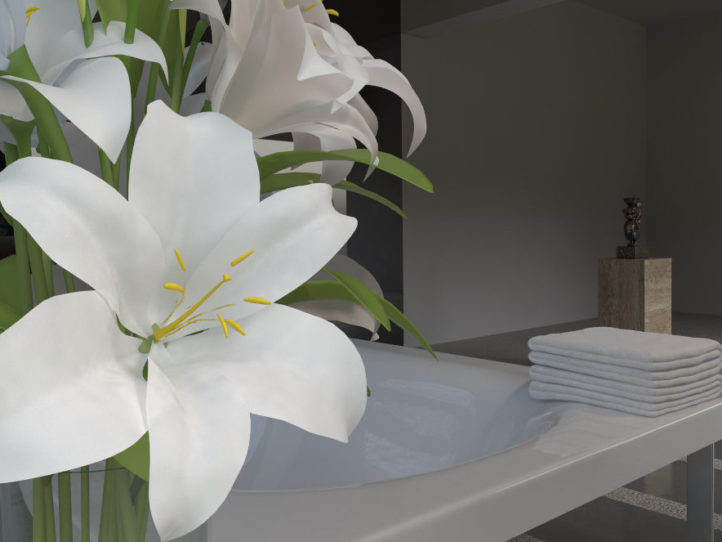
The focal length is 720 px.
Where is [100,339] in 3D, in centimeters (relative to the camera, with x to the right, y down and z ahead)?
(-12, 3, 33)

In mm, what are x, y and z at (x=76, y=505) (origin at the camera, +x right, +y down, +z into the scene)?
(-171, 141, 437)

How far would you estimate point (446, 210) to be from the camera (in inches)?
222

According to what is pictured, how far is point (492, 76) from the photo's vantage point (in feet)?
19.5

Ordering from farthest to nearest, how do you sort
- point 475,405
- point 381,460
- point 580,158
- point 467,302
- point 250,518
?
point 580,158 > point 467,302 > point 381,460 > point 475,405 > point 250,518

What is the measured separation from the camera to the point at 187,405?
34 centimetres

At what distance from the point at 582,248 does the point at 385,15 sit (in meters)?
3.11

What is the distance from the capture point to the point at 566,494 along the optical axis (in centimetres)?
119

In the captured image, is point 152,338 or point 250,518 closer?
point 152,338

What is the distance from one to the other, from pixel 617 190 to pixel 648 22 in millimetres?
1818

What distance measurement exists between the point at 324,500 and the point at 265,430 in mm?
1481

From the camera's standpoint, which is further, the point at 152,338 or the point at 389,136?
the point at 389,136

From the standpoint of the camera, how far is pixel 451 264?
569 cm

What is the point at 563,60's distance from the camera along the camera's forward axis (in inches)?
261

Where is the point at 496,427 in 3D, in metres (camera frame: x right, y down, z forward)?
(0.34, 0.39, 1.80)

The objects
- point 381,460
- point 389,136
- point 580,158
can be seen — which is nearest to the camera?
point 381,460

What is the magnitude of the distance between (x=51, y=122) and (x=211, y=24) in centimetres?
20

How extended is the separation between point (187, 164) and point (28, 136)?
135 millimetres

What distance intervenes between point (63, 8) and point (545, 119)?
6410mm

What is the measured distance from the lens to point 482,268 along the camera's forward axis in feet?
19.5

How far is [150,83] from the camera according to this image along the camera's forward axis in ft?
1.67

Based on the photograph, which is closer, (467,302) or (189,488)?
(189,488)

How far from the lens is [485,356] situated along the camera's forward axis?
5.02 m
